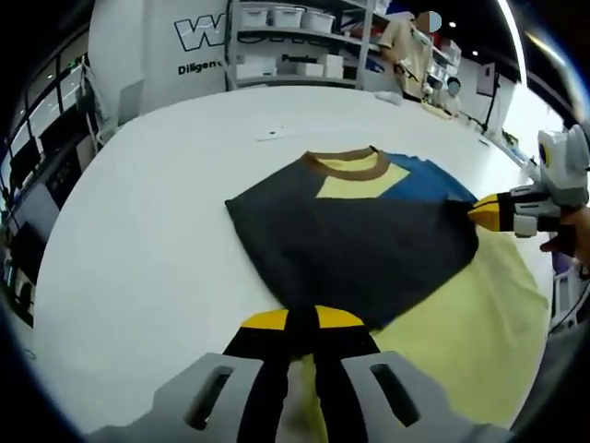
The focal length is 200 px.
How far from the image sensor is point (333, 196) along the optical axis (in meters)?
0.199

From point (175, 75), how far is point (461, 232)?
8.440ft

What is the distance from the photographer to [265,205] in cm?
18.3

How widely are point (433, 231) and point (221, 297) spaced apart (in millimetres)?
204

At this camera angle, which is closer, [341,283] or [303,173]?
[341,283]

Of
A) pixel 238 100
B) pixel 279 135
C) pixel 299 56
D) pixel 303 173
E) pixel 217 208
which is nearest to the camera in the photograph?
pixel 217 208

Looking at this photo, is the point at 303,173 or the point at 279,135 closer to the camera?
the point at 303,173

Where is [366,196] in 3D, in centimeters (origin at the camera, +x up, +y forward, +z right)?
(2.8, 20.4, 7.4)

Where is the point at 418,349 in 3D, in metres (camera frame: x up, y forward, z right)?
(-0.091, 0.098, 0.086)

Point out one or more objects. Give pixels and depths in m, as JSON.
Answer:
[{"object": "white table", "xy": [147, 212], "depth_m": 0.174}, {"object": "brown collar", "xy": [346, 164], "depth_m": 0.246}, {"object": "garment", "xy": [359, 240], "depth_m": 0.159}]

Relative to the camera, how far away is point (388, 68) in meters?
1.042

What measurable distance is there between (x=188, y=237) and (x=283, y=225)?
8.8 cm

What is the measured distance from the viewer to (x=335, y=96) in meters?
0.624

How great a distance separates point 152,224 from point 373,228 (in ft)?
0.726

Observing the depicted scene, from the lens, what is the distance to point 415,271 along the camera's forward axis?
0.441 feet

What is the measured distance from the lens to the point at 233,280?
0.135 meters

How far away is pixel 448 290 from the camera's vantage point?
0.128 metres

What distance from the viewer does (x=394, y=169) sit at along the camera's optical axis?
0.831 feet
